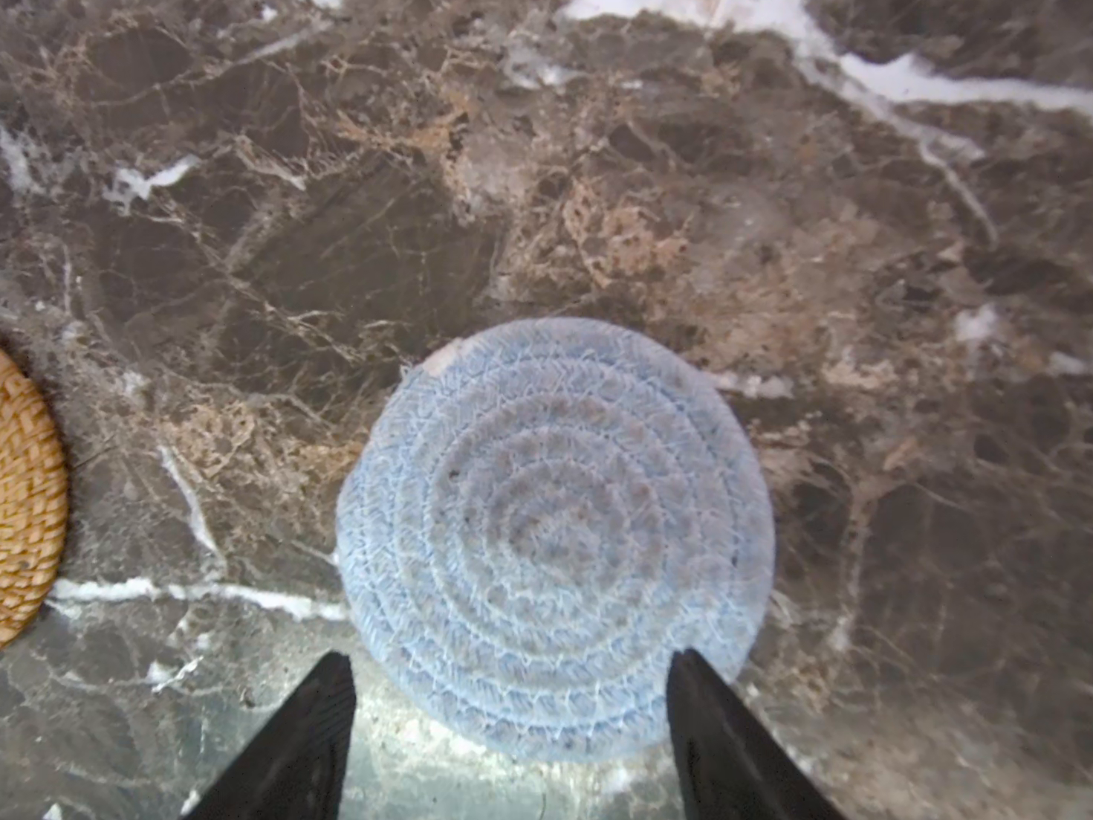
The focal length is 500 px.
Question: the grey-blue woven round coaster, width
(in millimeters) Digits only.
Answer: 105

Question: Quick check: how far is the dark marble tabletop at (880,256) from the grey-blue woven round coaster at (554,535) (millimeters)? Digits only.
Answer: 97

